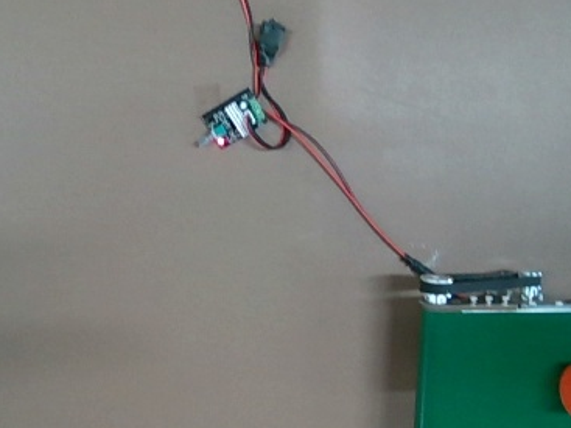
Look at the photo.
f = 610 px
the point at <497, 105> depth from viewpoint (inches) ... 23
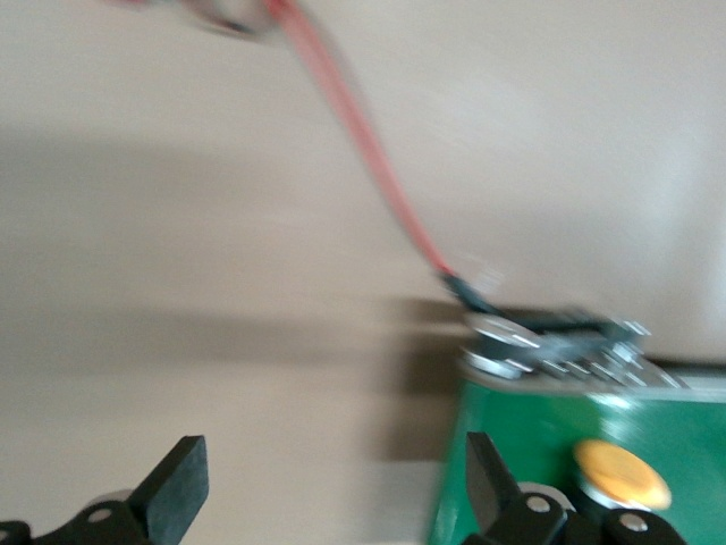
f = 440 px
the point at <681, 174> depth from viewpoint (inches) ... 11
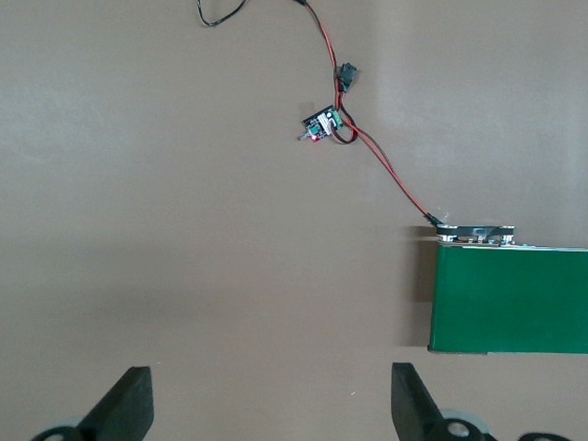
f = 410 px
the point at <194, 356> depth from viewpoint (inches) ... 25
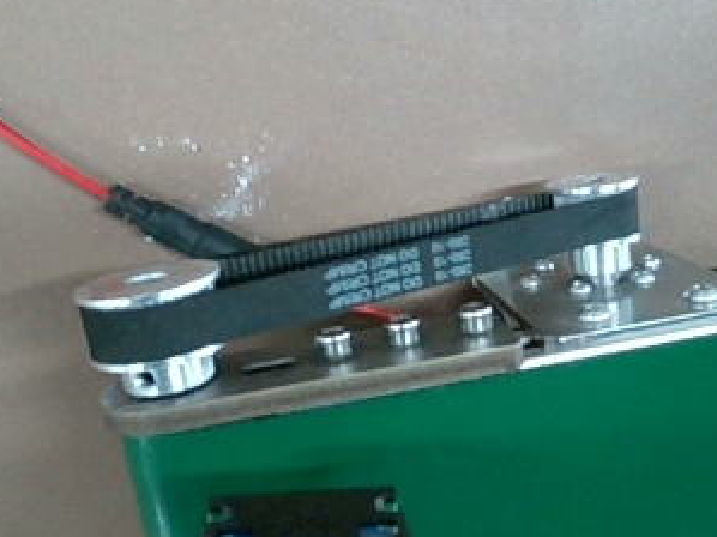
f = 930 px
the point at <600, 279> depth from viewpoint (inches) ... 8
